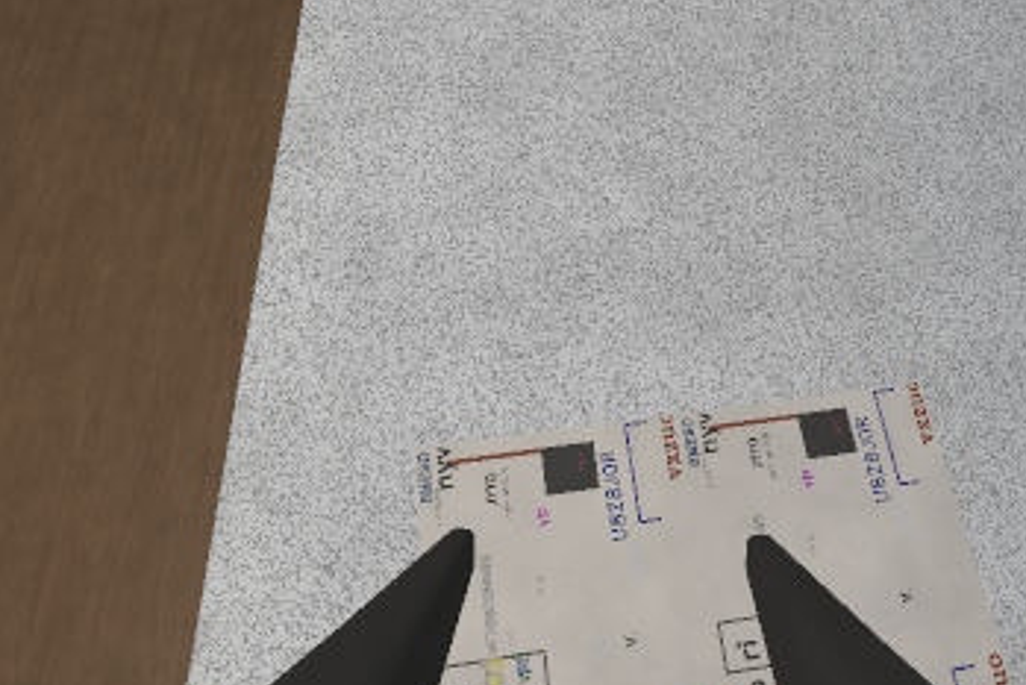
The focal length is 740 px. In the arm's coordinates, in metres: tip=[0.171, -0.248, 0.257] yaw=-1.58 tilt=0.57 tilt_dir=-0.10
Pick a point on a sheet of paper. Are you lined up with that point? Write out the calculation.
Sheet of paper: at (659, 595)
Going straight down, the gripper lands at: (583, 574)
Error right in the image ≈ 0.041 m
Error up in the image ≈ -0.010 m
Image right, in the arm's axes = (cos(yaw), sin(yaw)) = (cos(-1.58), sin(-1.58)) = (-0.009, -1.000)
Image up, in the arm's axes = (-sin(yaw), cos(yaw)) = (1.000, -0.009)
Move = error right × image right + error up × image up = 0.041 × (-0.009, -1.000) + (-0.010) × (1.000, -0.009) = (-0.010, -0.041) m
Goal = tip + move = (0.171, -0.248) + (-0.010, -0.041) = (0.161, -0.289) m
Distance to move = √((-0.010)² + (-0.041)²) = 0.042 m
Lined up (within 0.02 m)? 0.042 ≥ 0.02, so no
